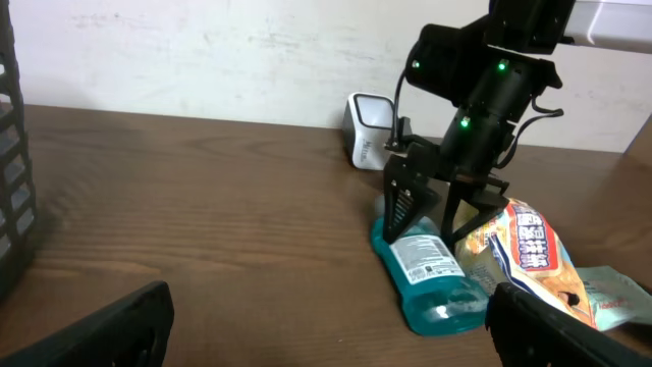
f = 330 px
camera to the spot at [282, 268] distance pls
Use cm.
32.6 cm.

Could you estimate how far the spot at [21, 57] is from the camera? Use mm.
477 mm.

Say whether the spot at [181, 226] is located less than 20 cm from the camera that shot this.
No.

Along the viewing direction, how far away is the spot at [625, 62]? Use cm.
70.9 cm.

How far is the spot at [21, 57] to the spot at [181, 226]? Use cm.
39.3 cm.

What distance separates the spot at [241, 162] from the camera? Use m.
0.481 m.

